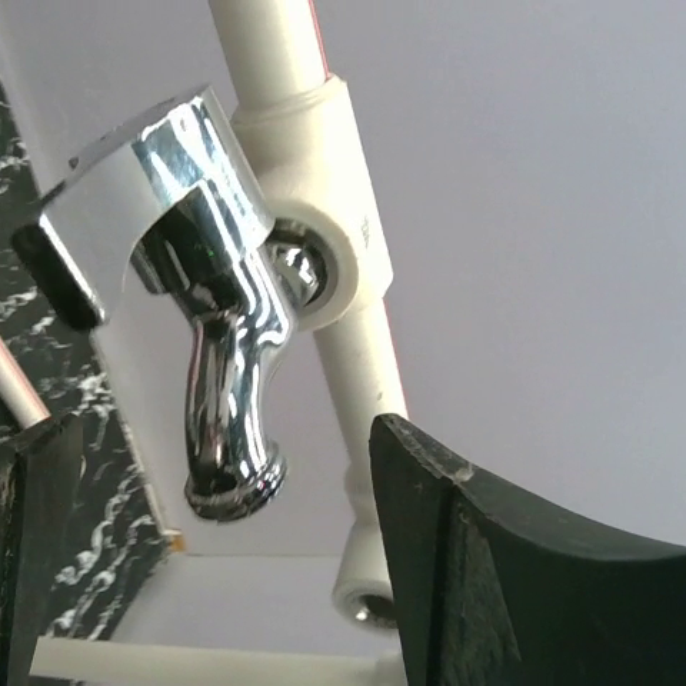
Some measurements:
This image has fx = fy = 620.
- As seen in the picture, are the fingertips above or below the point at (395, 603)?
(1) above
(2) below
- 1
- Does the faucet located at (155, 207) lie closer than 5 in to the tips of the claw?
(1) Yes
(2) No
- 1
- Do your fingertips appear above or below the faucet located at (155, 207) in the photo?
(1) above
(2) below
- 2
